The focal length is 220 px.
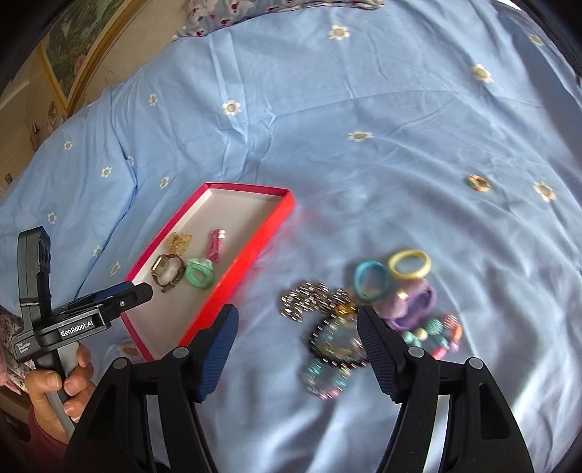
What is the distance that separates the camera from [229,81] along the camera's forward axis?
0.428 m

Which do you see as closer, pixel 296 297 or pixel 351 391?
pixel 351 391

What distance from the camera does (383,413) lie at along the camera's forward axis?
0.118 m

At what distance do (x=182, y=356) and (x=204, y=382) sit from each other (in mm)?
13

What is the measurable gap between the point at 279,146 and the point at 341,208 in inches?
9.73

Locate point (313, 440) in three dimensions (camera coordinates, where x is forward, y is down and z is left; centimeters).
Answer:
(11.8, 13.7, -1.3)

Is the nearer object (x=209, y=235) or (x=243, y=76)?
(x=209, y=235)

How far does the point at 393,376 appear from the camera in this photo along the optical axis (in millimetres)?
65

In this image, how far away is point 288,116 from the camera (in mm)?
441

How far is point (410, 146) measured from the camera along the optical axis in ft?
0.957

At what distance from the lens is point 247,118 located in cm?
46.0

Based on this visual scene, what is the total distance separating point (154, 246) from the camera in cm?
34.2

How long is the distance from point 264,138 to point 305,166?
0.642 feet

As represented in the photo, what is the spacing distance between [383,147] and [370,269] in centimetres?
21.6

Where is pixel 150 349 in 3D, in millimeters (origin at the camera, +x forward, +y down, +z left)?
(236, 136, 199)

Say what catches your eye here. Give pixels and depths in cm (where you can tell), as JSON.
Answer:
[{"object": "silver chain bracelet", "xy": [309, 298]}, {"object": "dark beaded bracelets", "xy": [337, 346]}, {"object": "colourful bead string", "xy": [437, 333]}, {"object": "bed", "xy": [327, 146], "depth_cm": 36.5}]

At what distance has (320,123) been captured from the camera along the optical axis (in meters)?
0.411
